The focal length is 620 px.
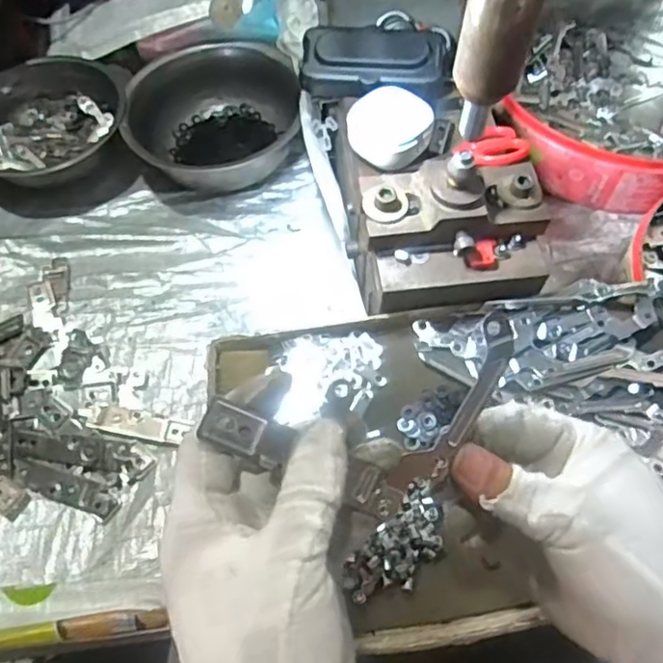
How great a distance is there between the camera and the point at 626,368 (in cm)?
40.2

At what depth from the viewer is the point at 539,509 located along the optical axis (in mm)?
244

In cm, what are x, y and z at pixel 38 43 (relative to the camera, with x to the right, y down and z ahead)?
(-28.6, -28.0, 60.7)

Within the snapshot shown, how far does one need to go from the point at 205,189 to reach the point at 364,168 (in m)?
0.17

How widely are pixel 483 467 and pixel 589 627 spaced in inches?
3.07

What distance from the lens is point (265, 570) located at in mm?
217

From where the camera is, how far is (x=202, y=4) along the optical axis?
569 mm

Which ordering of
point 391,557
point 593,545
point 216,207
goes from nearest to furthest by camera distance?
1. point 593,545
2. point 391,557
3. point 216,207

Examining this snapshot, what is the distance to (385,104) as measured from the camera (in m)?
0.44

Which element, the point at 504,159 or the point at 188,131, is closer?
the point at 504,159

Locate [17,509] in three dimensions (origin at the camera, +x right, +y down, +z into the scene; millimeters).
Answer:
(-216, 122, 430)

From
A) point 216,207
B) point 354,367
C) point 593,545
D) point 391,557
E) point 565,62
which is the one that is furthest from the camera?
point 565,62

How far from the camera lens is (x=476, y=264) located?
40.2 cm

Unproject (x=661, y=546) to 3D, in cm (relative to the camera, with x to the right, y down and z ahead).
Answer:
(12.5, 8.1, 23.6)

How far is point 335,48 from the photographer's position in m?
0.46

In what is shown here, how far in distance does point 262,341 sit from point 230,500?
6.98 inches

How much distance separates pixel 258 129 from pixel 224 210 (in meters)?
0.10

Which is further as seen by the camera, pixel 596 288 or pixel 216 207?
pixel 216 207

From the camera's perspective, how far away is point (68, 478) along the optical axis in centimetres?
43.3

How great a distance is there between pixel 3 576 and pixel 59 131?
382 millimetres

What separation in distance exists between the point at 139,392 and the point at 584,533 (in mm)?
336

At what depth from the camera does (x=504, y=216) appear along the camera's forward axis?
0.40m

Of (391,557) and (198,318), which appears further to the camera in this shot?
(198,318)
